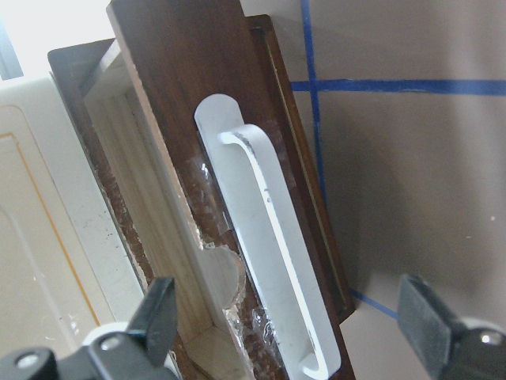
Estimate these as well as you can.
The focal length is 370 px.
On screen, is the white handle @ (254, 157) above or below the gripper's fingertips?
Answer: The white handle @ (254, 157) appears above the gripper's fingertips in the image.
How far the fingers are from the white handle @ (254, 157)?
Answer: The gap is 63 millimeters.
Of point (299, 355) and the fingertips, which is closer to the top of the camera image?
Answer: The fingertips are nearer the top of the camera image than point (299, 355).
